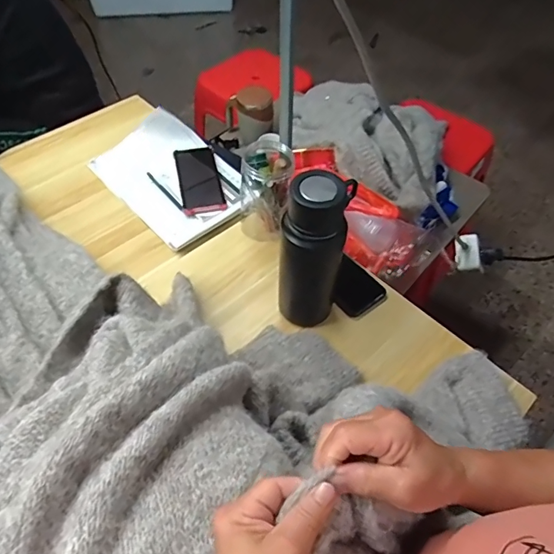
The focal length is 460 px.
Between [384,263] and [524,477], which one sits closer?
[524,477]

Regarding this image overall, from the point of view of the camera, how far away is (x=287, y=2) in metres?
0.58

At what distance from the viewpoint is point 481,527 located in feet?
1.04

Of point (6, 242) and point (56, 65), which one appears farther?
point (56, 65)

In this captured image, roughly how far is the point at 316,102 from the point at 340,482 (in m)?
0.96

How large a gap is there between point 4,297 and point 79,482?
1.245 ft

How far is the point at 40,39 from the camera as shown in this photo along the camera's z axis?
3.226 ft

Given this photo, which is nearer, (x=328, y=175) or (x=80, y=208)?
(x=328, y=175)

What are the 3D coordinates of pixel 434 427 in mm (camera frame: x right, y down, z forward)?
(176, 168, 512)

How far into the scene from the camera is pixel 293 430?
50.7 cm

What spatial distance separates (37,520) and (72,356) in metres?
0.29

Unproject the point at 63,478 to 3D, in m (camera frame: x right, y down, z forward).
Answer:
(-0.147, 0.139, 0.319)

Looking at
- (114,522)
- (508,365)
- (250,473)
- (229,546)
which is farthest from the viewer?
(508,365)

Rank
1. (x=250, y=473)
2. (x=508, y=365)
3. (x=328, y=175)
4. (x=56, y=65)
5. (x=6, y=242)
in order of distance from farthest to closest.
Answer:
1. (x=508, y=365)
2. (x=56, y=65)
3. (x=6, y=242)
4. (x=328, y=175)
5. (x=250, y=473)

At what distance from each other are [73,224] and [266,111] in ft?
1.73

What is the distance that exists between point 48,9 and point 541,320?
1.61m

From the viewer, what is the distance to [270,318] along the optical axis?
2.328 feet

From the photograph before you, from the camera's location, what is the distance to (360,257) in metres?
0.85

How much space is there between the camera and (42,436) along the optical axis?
14.44 inches

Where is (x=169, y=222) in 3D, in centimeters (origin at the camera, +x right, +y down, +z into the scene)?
(-18.8, -9.6, 81.5)

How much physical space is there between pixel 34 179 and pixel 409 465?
2.775 ft

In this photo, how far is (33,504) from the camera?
0.998 feet

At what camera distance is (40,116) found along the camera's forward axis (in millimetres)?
1001
